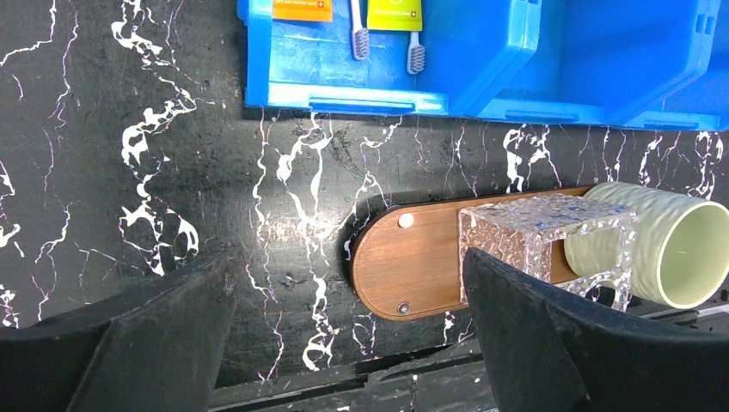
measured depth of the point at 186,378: 10.1 cm.
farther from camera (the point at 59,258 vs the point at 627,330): The point at 59,258.
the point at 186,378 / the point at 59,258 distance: 22.5 cm.
